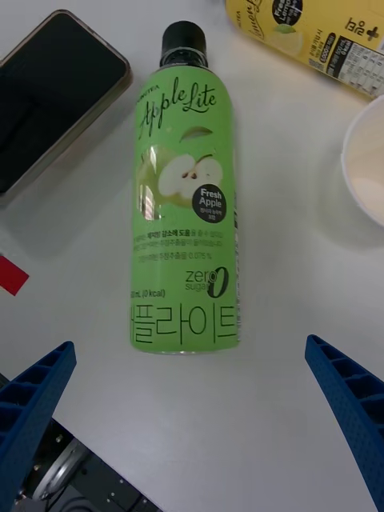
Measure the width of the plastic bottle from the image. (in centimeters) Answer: 5.8 cm
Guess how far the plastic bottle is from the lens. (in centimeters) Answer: 16.3 cm
